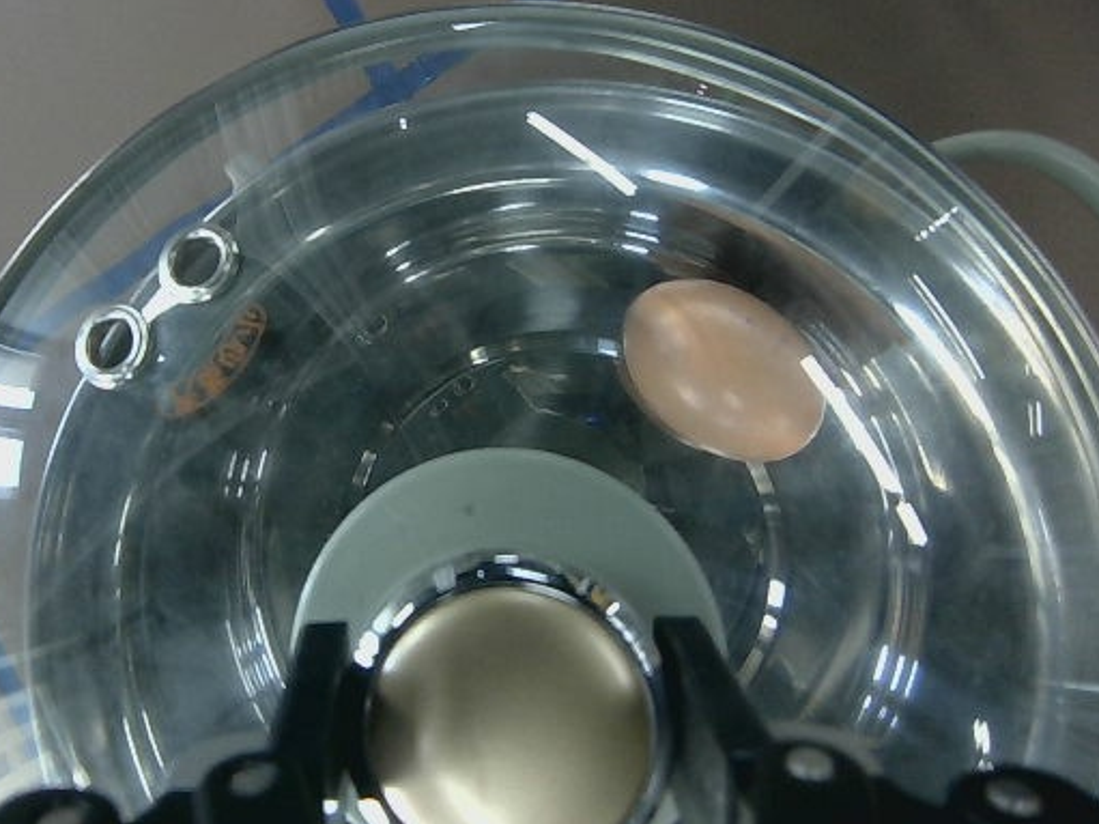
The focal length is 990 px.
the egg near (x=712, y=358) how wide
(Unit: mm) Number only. 55
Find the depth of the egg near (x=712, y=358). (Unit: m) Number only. 0.257
